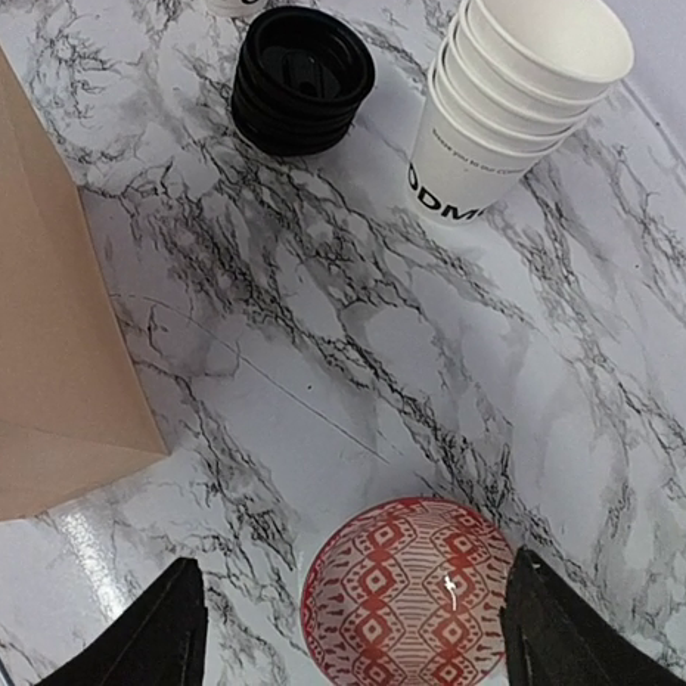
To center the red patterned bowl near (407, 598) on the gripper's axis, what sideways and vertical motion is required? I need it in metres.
right 0.033 metres, down 0.175 metres
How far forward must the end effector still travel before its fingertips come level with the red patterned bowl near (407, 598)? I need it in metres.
about 0.112 metres
